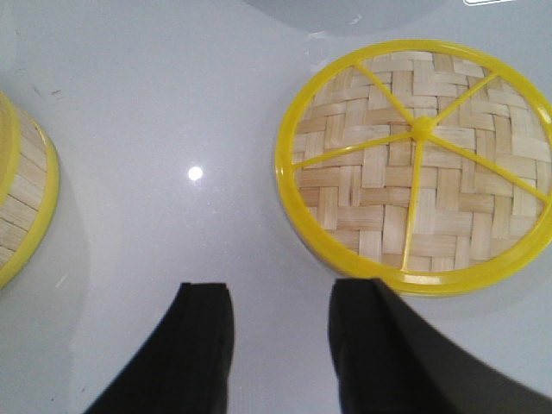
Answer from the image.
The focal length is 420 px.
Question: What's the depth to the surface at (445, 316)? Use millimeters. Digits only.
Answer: 299

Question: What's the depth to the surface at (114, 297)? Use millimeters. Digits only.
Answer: 332

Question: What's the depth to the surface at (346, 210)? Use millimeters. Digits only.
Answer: 309

